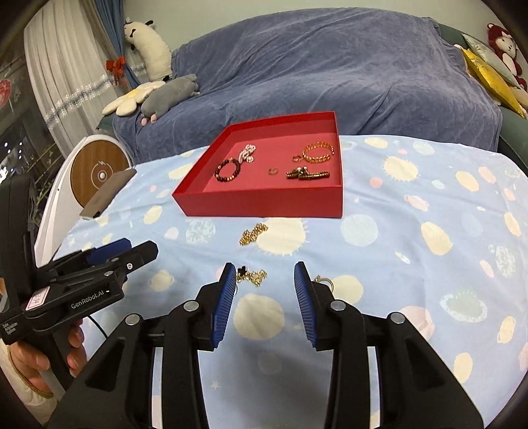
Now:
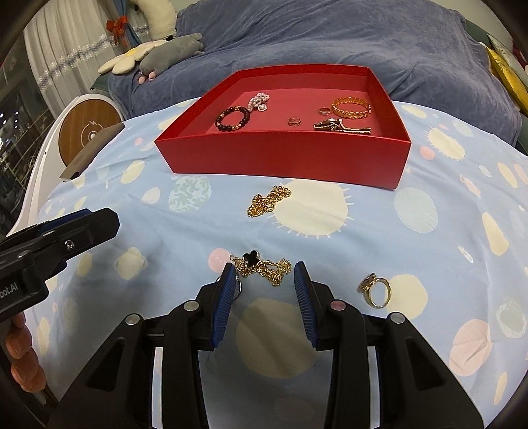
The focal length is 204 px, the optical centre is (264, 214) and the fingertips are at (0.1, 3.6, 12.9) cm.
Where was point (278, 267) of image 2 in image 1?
[258, 275]
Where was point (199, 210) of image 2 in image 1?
[208, 242]
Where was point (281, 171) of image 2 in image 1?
[262, 213]
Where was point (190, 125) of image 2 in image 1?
[196, 178]
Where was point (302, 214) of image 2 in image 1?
[274, 241]
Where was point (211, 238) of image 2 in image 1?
[216, 260]
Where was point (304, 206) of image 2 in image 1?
[276, 236]
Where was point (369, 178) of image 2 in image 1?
[321, 213]
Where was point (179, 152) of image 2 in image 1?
[190, 202]
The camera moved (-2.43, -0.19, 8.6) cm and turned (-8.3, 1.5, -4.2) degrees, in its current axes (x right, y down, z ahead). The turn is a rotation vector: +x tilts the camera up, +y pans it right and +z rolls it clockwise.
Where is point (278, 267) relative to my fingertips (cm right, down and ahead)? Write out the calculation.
Match in image 1: (258, 275)
Lens distortion: small
With the camera's turn undone = (258, 275) rotated by (8.3, -1.5, 4.2) degrees = (250, 243)
Shift in x = 250 − 278 = -28 px
Pixels from centre = 250 − 264 = -14 px
Depth = (focal length × move right − pixels from centre × move ahead) / shift = (204 × (-2.43) − (-14) × 8.6) / (-28) = (-495.72 − (-120.4)) / (-28) = -375.32 / (-28) = 13.4 cm
Right of the camera = (x − centre x) × depth / focal length = (278 − 264) × 13.4 / 204 = 0.9 cm
Down from the camera = (y − centre y) × depth / focal length = (267 − 214) × 13.4 / 204 = 3.5 cm
Offset = (right, down, depth) − fingertips = (0.9, 3.5, 13.4) − (0.1, 3.6, 12.9) = (0.8, -0.1, 0.5) cm
Is that point where the fingertips would close? yes
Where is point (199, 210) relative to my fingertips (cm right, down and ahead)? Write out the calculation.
Match in image 1: (208, 242)
Lens distortion: small
With the camera's turn undone = (208, 242) rotated by (8.3, -1.5, 4.2) degrees = (202, 208)
Shift in x = 202 − 199 = 3 px, too small to triangulate
Depth by eye ≈ 17.9 cm
Right of the camera ≈ -5.9 cm
Down from the camera ≈ -0.4 cm
Offset = (right, down, depth) − fingertips = (-5.9, -0.4, 17.9) − (0.1, 3.6, 12.9) = (-6.0, -4.0, 5.0) cm
Is that point where the fingertips would close? no
